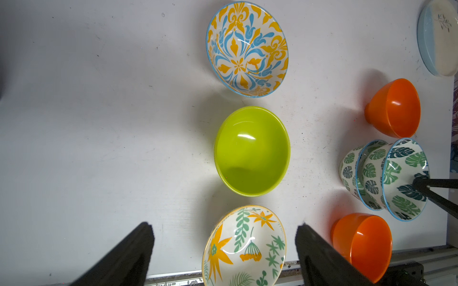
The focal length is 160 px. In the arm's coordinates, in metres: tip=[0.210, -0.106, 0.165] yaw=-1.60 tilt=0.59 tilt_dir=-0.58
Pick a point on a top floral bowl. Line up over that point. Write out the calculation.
Top floral bowl: at (247, 48)
Where the gripper would land: (192, 179)
Error right in the image: about 0.086 m
Error up in the image: about 0.196 m
Image right, in the arm's axes = (cos(yaw), sin(yaw)) = (cos(-1.60), sin(-1.60)) = (-0.029, -1.000)
Image up, in the arm's axes = (-sin(yaw), cos(yaw)) = (1.000, -0.029)
Move = error right * image right + error up * image up = 0.086 * (-0.029, -1.000) + 0.196 * (1.000, -0.029) = (0.194, -0.092) m
New position = tip + move = (0.210, -0.106) + (0.194, -0.092) = (0.404, -0.198) m
Length of the move = sqrt(0.194^2 + (-0.092)^2) = 0.215 m
Lined up before moving (within 0.02 m)? 0.215 >= 0.02, so no
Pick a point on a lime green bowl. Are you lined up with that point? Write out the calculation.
Lime green bowl: at (252, 143)
Where the gripper would land: (192, 179)
Error right in the image: about 0.092 m
Error up in the image: about 0.050 m
Image right, in the arm's axes = (cos(yaw), sin(yaw)) = (cos(-1.60), sin(-1.60)) = (-0.029, -1.000)
Image up, in the arm's axes = (-sin(yaw), cos(yaw)) = (1.000, -0.029)
Move = error right * image right + error up * image up = 0.092 * (-0.029, -1.000) + 0.050 * (1.000, -0.029) = (0.047, -0.093) m
New position = tip + move = (0.210, -0.106) + (0.047, -0.093) = (0.257, -0.199) m
Length of the move = sqrt(0.047^2 + (-0.093)^2) = 0.104 m
Lined up (within 0.02 m)? 0.104 >= 0.02, so no
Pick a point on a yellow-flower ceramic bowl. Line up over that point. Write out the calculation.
Yellow-flower ceramic bowl: at (245, 248)
Where the gripper would land: (192, 179)
Error right in the image: about 0.084 m
Error up in the image: about -0.111 m
Image right, in the arm's axes = (cos(yaw), sin(yaw)) = (cos(-1.60), sin(-1.60)) = (-0.029, -1.000)
Image up, in the arm's axes = (-sin(yaw), cos(yaw)) = (1.000, -0.029)
Move = error right * image right + error up * image up = 0.084 * (-0.029, -1.000) + (-0.111) * (1.000, -0.029) = (-0.113, -0.081) m
New position = tip + move = (0.210, -0.106) + (-0.113, -0.081) = (0.097, -0.187) m
Length of the move = sqrt((-0.113)^2 + (-0.081)^2) = 0.139 m
Lined up before moving (within 0.02 m)? 0.139 >= 0.02, so no
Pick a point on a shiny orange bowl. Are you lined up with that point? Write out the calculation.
Shiny orange bowl: at (361, 238)
Where the gripper would land: (192, 179)
Error right in the image: about 0.328 m
Error up in the image: about -0.128 m
Image right, in the arm's axes = (cos(yaw), sin(yaw)) = (cos(-1.60), sin(-1.60)) = (-0.029, -1.000)
Image up, in the arm's axes = (-sin(yaw), cos(yaw)) = (1.000, -0.029)
Move = error right * image right + error up * image up = 0.328 * (-0.029, -1.000) + (-0.128) * (1.000, -0.029) = (-0.138, -0.324) m
New position = tip + move = (0.210, -0.106) + (-0.138, -0.324) = (0.072, -0.430) m
Length of the move = sqrt((-0.138)^2 + (-0.324)^2) = 0.352 m
Lined up (within 0.02 m)? 0.352 >= 0.02, so no
